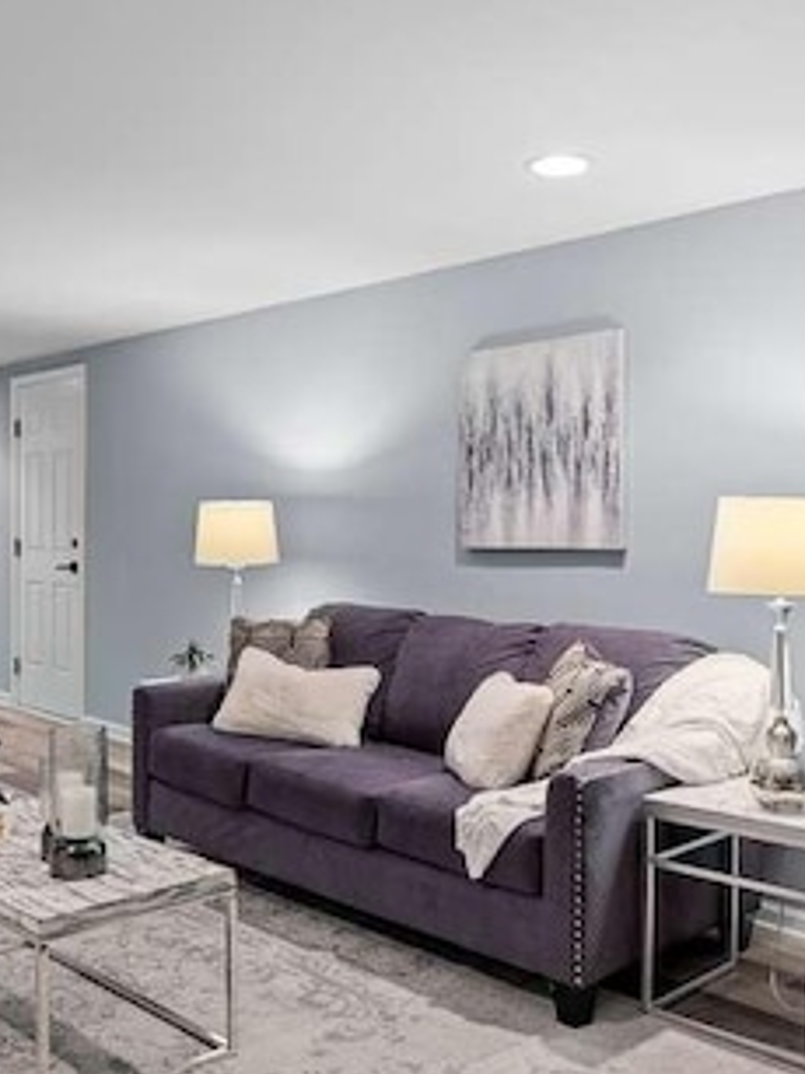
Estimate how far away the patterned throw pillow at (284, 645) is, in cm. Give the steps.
Edge pixels: (228, 642), (330, 642)
Real size ≈ 38.9 cm
Size in pixels = 330 − 228 = 102 px
Focal length ≈ 1170 px
Distance = focal length × real size ÷ size in pixels = 1170 × 38.9 ÷ 102 = 446.2 cm
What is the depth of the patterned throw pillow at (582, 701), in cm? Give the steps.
Edge pixels: (576, 640), (555, 772)
Real size ≈ 38.6 cm
Size in pixels = √((576 − 555)² + (772 − 640)²) = 134 px
Distance = focal length × real size ÷ size in pixels = 1170 × 38.6 ÷ 134 = 337.0 cm
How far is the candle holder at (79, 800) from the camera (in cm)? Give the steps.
Edge pixels: (79, 721), (73, 880)
Real size ≈ 36.8 cm
Size in pixels = √((79 − 73)² + (880 − 721)²) = 159 px
Distance = focal length × real size ÷ size in pixels = 1170 × 36.8 ÷ 159 = 270.8 cm
